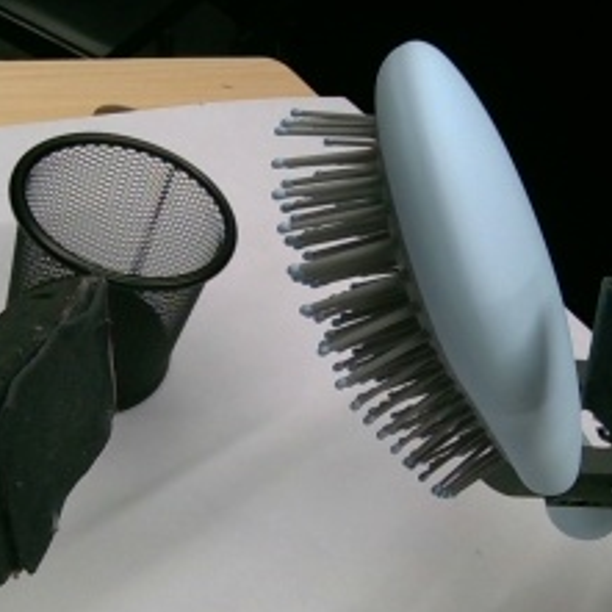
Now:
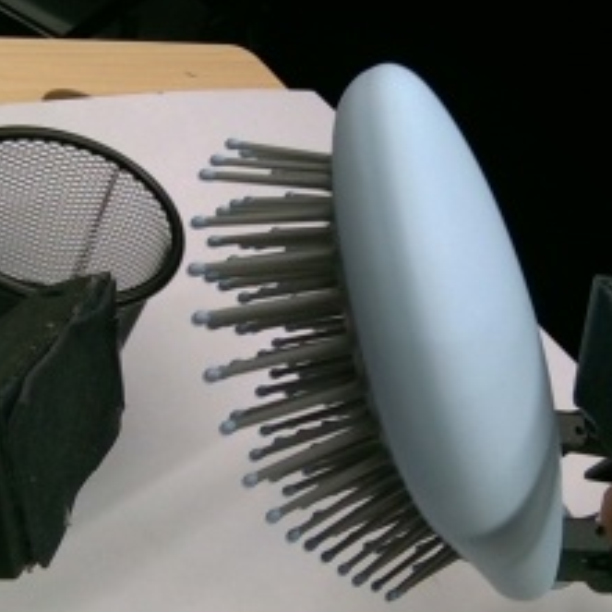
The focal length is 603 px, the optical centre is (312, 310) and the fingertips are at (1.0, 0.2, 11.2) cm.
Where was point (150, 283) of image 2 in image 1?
[210, 267]
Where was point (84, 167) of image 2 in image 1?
[143, 168]
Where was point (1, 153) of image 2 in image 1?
[72, 157]
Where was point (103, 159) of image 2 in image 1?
[160, 160]
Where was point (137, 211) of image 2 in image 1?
[191, 206]
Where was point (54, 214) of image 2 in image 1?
[120, 210]
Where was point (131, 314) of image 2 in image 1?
[192, 296]
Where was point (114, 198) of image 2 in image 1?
[170, 195]
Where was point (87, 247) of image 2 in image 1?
[148, 238]
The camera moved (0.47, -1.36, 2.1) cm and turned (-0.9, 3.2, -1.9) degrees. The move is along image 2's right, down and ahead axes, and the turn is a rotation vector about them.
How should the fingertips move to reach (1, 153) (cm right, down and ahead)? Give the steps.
Match in image 1: (72, 157)
Lens distortion: small
Corrected for the turn = (72, 157) rotated by (0.9, -3.2, 1.9) degrees = (37, 134)
Parallax in x = 37 - 1 = 36 px
Pixels from centre = 37 - 312 = -275 px
Depth = (focal length × move right - pixels from centre × move ahead) / parallax = (603 × 0.47 - (-275) × 2.1) / 36 = (283.41 - (-577.5)) / 36 = 860.91 / 36 = 23.9 cm
Right of the camera = (x - centre x) × depth / focal length = (1 - 312) × 23.9 / 603 = -12.3 cm
Down from the camera = (y - centre y) × depth / focal length = (153 - 310) × 23.9 / 603 = -6.2 cm
From the fingertips = (right, down, depth) - fingertips = (-12.3, -6.2, 23.9) - (1.0, 0.2, 11.2) = (-13.3, -6.4, 12.7) cm
Is that point where the fingertips would close? no
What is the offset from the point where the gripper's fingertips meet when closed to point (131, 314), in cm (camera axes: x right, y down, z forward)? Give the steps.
Match in image 1: (192, 296)
Lens distortion: small
Corrected for the turn = (192, 296) rotated by (0.9, -3.2, 1.9) degrees = (157, 282)
Parallax in y = 282 - 314 = -32 px
Pixels from centre = 282 - 310 = -28 px
Depth = (focal length × move down - pixels from centre × move ahead) / parallax = (603 × (-1.36) - (-28) × 2.1) / (-32) = (-820.08 - (-58.8)) / (-32) = -761.28 / (-32) = 23.8 cm
Right of the camera = (x - centre x) × depth / focal length = (131 - 312) × 23.8 / 603 = -7.1 cm
Down from the camera = (y - centre y) × depth / focal length = (314 - 310) × 23.8 / 603 = 0.2 cm
From the fingertips = (right, down, depth) - fingertips = (-7.1, 0.2, 23.8) - (1.0, 0.2, 11.2) = (-8.1, 0.0, 12.6) cm
Is that point where the fingertips would close? no
